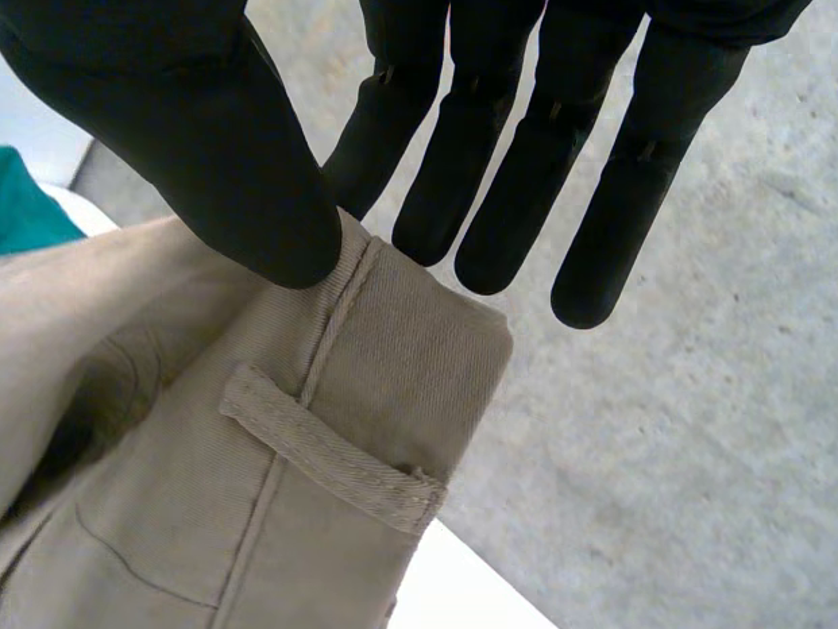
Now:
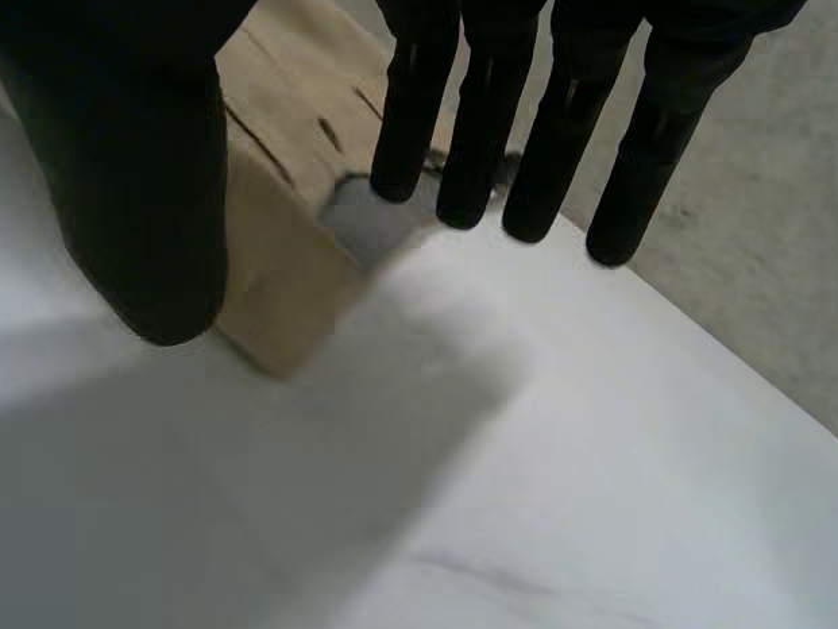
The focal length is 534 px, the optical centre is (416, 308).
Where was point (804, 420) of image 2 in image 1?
[543, 619]
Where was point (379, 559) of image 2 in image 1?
out of view
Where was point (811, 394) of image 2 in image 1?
[544, 598]
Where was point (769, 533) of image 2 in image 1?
out of view
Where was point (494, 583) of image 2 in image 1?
out of view
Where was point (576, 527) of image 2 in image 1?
out of view
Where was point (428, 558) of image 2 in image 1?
out of view
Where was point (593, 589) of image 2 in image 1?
out of view
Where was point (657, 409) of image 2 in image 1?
out of view
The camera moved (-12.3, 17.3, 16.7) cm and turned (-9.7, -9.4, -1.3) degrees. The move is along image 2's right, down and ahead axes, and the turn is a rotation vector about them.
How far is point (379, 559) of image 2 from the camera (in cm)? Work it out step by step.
In image 1: out of view, so can't triangulate
Estimated depth: about 27.0 cm
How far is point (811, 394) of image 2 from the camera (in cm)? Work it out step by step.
In image 1: (544, 598)
Lens distortion: small
With the camera's turn undone = (544, 598) rotated by (9.7, 9.4, 1.3) degrees = (622, 505)
Parallax in x = 622 - 811 = -189 px
Pixels from centre = 622 - 416 = 206 px
Depth = (focal length * move right - pixels from centre * move ahead) / parallax = (534 * (-12.3) - 206 * 16.7) / (-189) = (-6568.2 - 3440.2) / (-189) = -10008.4 / (-189) = 53.0 cm
